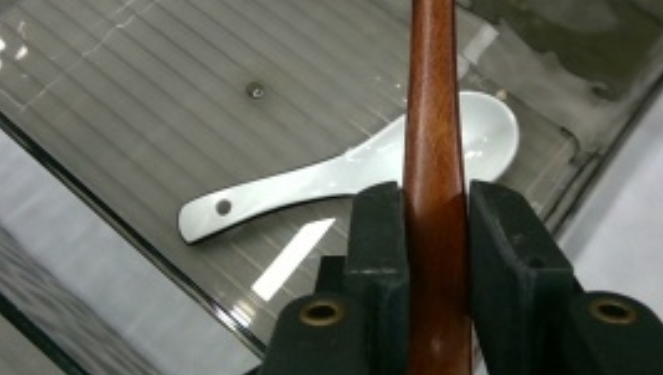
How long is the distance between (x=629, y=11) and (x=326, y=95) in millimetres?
125

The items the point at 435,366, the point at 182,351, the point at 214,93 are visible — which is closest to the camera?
the point at 435,366

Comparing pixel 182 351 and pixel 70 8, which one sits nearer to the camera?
pixel 182 351

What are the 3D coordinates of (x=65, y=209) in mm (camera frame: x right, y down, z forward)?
(-104, 9, 224)

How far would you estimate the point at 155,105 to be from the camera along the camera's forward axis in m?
0.24

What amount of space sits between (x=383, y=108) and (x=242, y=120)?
0.06 metres

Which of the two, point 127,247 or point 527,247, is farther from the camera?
point 127,247

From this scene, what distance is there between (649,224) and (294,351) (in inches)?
8.11

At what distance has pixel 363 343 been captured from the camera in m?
0.06

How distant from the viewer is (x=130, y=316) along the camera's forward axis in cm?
20.7

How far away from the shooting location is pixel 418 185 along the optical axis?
9.1 centimetres

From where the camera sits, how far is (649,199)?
0.22 m

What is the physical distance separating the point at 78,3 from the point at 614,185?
25.6 cm

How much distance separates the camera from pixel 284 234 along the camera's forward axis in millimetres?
217

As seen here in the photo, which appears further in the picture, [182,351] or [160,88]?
[160,88]

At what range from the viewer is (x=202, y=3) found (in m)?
0.26

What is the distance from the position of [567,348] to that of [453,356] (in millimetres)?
26

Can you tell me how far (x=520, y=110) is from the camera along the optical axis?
0.23m

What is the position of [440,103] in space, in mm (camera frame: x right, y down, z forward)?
(19, -14, 90)

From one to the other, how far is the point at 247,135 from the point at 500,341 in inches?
6.89

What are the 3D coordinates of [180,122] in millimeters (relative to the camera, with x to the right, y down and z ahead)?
(-63, -27, 236)

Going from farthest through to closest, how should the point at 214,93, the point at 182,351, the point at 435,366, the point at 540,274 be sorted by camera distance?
the point at 214,93
the point at 182,351
the point at 435,366
the point at 540,274

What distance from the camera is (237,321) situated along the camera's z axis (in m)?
0.20
